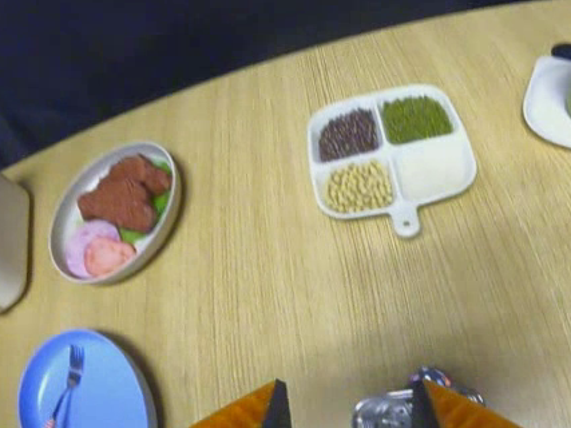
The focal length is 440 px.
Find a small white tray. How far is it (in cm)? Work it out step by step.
Pixel: (407, 157)
Opposite edges: (311, 182), (471, 147)
Apparent size = √((471 - 311)² + (182 - 147)²) = 164 px
Actual size ≈ 15.4 cm
Depth = focal length · actual size / apparent size = 440 · 15.4 / 164 = 41.3 cm
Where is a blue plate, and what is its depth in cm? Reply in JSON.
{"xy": [108, 420], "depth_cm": 32.8}
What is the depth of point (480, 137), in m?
0.41
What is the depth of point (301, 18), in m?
0.59
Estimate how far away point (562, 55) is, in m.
0.44
